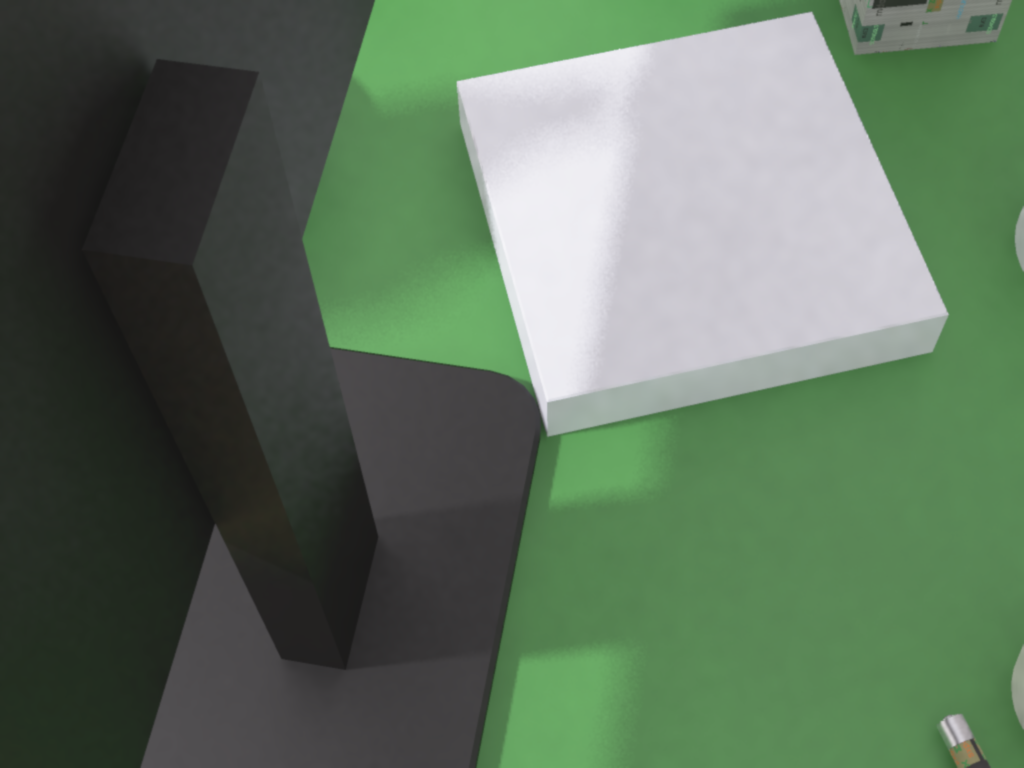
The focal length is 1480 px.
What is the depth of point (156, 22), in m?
0.348
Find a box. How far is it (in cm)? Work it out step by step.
Position in the image: (692, 223)
Endpoints: (498, 259), (884, 174)
Span in the image = √((884 - 498)² + (259 - 174)²) = 395 px
Real span ≈ 17.0 cm
Depth = focal length × real span / span in the image = 1480 × 17.0 / 395 = 63.7 cm
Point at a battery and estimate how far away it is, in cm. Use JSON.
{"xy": [961, 742], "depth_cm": 53.4}
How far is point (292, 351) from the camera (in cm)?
41.0
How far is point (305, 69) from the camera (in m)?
0.478
